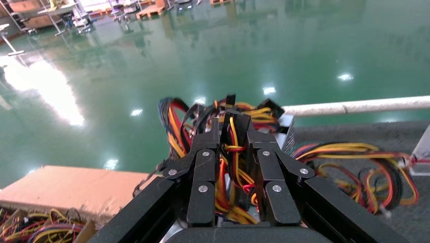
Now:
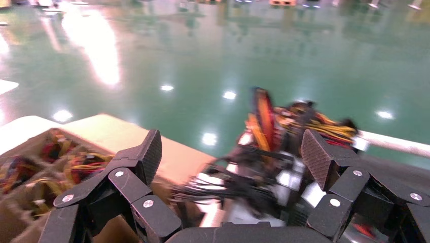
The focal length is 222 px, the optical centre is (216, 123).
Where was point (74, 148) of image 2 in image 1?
[11, 215]
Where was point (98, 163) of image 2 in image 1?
[37, 224]
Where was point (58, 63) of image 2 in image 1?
[10, 120]
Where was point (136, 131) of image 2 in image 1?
[81, 174]
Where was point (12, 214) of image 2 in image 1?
out of view
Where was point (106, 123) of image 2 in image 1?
[46, 176]
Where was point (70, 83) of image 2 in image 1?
[28, 138]
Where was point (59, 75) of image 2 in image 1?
[14, 132]
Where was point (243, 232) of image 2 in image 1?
on the gripper
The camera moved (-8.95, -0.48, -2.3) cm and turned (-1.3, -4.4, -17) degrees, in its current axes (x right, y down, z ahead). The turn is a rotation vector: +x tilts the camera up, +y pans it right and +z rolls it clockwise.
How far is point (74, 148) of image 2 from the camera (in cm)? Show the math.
Same point in image 1: (11, 215)
Lens distortion: small
Without the rotation = (11, 215) rotated by (1.3, 4.4, 17) degrees = (26, 147)
Parallax in x = 26 - 74 = -48 px
Pixels from centre = 26 - 216 = -190 px
Depth = (focal length * move right - pixels from centre * move ahead) / parallax = (222 * (-8.95) - (-190) * (-2.3)) / (-48) = (-1986.9 - 437) / (-48) = -2423.9 / (-48) = 50.5 cm
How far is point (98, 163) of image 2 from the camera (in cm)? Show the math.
Same point in image 1: (37, 224)
Lens distortion: small
Without the rotation = (37, 224) rotated by (1.3, 4.4, 17) degrees = (45, 162)
Parallax in x = 45 - 98 = -53 px
Pixels from centre = 45 - 216 = -171 px
Depth = (focal length * move right - pixels from centre * move ahead) / parallax = (222 * (-8.95) - (-171) * (-2.3)) / (-53) = (-1986.9 - 393.3) / (-53) = -2380.2 / (-53) = 44.9 cm
